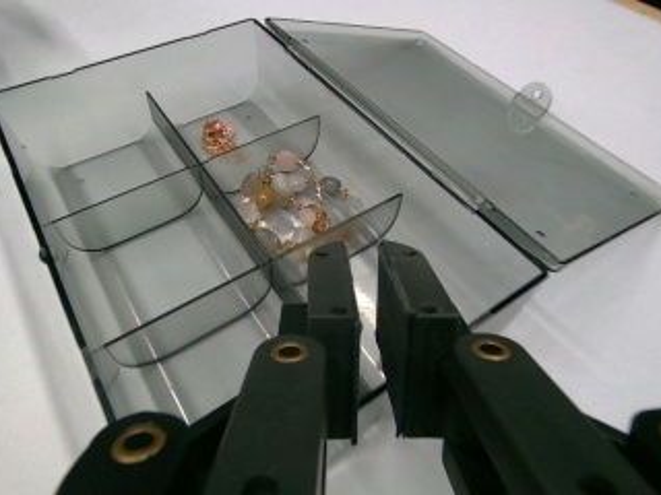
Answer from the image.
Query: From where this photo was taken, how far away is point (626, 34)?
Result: 12 in
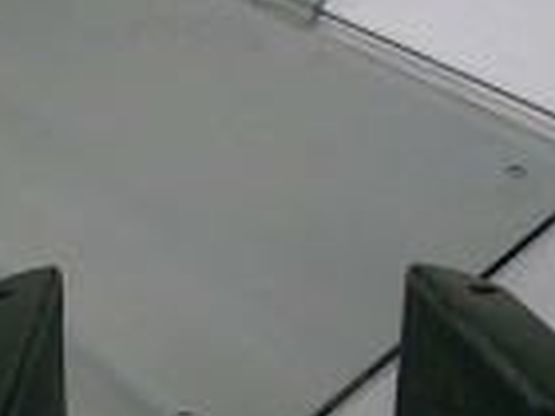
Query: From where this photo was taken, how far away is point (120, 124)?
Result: 8 in
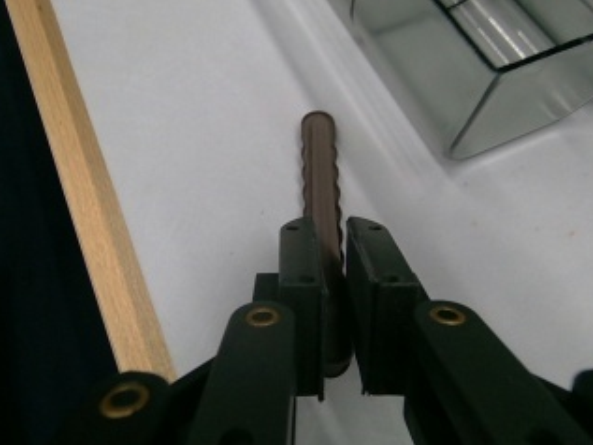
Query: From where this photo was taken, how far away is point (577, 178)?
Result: 5 in
